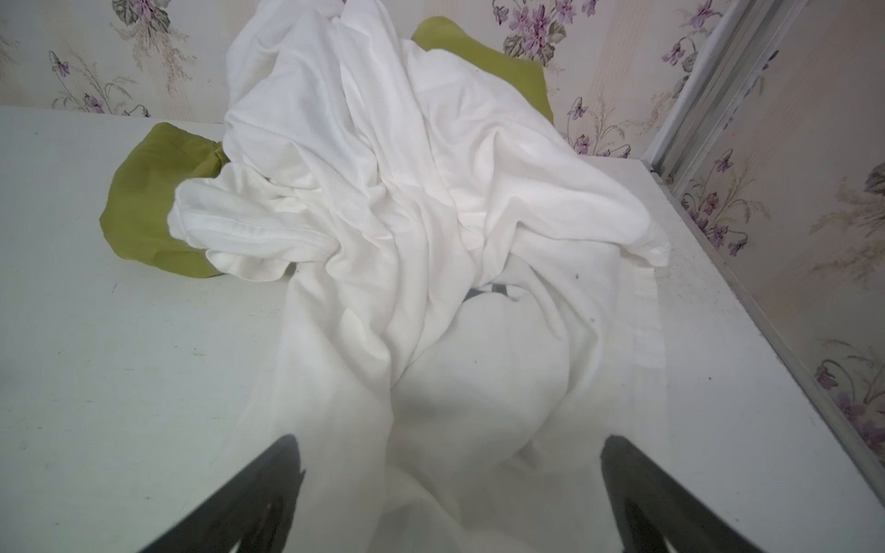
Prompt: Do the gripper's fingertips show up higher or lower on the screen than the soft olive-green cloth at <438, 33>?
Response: The gripper's fingertips are lower in the image.

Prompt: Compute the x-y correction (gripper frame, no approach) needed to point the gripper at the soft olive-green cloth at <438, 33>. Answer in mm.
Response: It's 4mm left and 136mm up in the gripper's frame.

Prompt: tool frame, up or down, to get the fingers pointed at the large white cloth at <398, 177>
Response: In the end effector's frame, the vertical direction toward the large white cloth at <398, 177> is up.

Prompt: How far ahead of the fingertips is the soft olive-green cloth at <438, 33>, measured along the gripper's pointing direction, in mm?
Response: Approx. 233mm.

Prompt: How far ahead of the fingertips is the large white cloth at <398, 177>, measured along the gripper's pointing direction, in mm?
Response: Approx. 151mm.

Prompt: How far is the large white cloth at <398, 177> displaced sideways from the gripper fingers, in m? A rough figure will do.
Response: 0.03m left, more or less.

